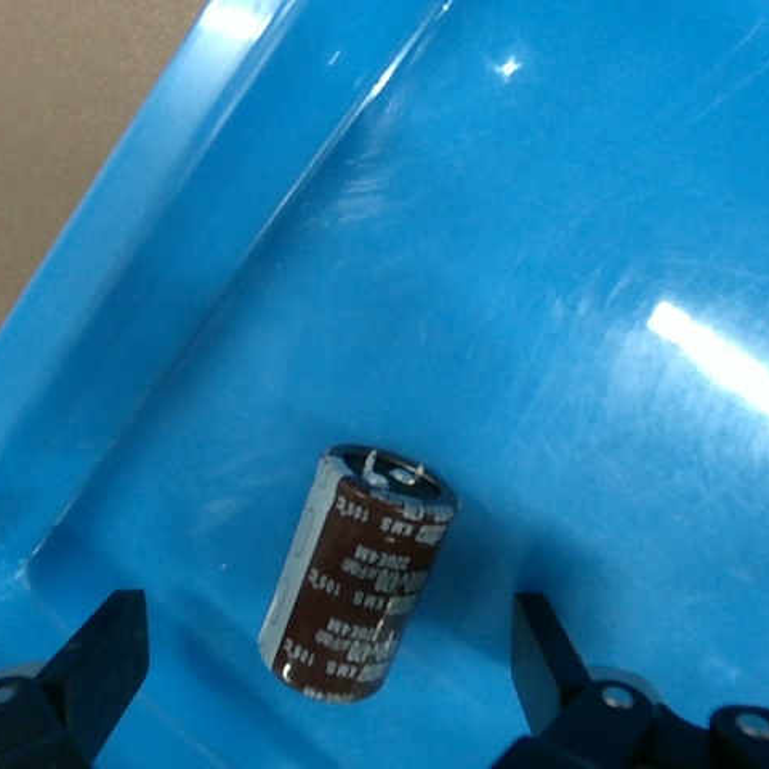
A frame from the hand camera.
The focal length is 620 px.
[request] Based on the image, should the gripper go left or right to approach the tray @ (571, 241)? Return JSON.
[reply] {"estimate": "right"}
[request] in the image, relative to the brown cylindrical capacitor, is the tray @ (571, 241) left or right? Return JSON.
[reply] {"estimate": "right"}
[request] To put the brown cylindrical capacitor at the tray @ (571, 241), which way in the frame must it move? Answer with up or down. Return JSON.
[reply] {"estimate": "up"}
